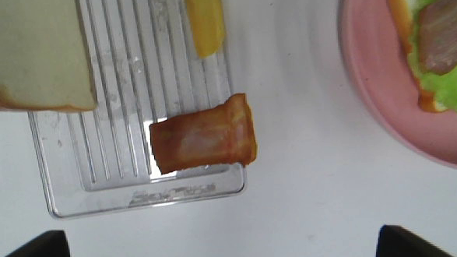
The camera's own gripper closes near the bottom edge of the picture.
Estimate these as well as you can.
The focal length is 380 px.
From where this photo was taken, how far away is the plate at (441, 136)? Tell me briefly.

0.302 meters or so.

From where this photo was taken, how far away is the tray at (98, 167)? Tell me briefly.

0.301 meters or so.

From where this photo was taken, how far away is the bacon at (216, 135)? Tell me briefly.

0.290 meters or so.

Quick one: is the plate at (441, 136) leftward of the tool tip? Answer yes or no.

no

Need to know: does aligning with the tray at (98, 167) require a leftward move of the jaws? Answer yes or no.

yes

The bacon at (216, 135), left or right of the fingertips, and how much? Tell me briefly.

0.002 meters to the left, approximately.

